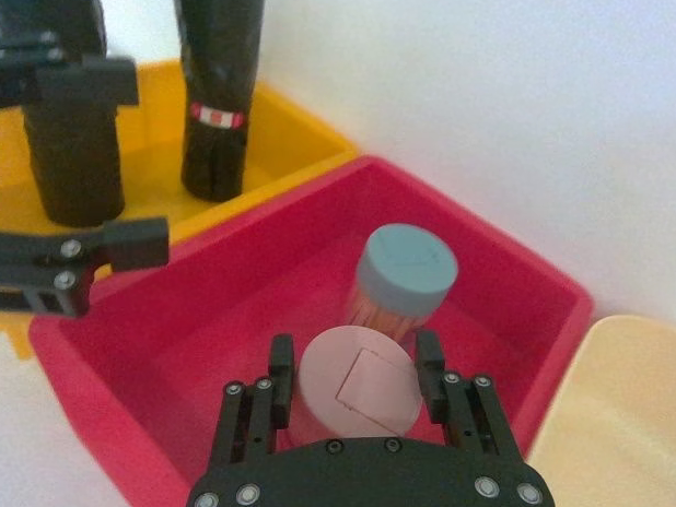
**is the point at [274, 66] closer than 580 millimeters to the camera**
Yes

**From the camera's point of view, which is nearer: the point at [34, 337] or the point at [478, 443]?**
point at [478, 443]

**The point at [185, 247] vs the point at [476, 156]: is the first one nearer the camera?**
Yes

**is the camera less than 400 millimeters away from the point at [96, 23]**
Yes

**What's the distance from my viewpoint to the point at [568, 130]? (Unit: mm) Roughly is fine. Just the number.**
232

